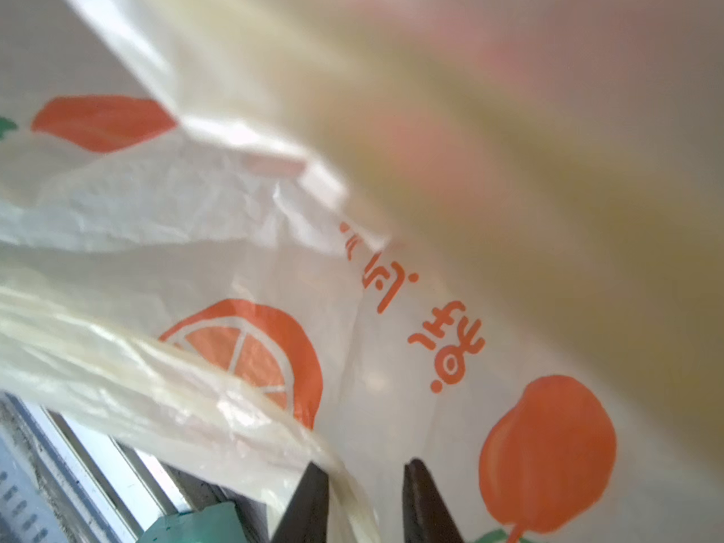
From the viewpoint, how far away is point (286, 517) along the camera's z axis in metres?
0.074

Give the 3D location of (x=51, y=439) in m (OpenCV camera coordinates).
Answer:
(-0.204, 0.103, 0.261)

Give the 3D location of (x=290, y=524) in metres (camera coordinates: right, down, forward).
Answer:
(-0.013, 0.044, 0.072)

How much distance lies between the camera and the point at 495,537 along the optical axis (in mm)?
168

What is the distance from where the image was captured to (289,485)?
132mm

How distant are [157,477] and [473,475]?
0.625ft

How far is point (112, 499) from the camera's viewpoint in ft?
0.831

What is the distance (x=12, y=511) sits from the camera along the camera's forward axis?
0.276m

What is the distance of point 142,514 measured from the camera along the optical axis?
248 mm

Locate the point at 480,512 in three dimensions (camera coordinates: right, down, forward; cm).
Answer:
(5.2, 9.8, 16.8)

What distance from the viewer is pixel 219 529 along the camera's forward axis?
0.212 metres

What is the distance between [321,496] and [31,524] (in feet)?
1.032

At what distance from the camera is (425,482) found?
0.079 meters

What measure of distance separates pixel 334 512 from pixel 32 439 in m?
0.281

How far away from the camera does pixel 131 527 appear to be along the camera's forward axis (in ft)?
0.827
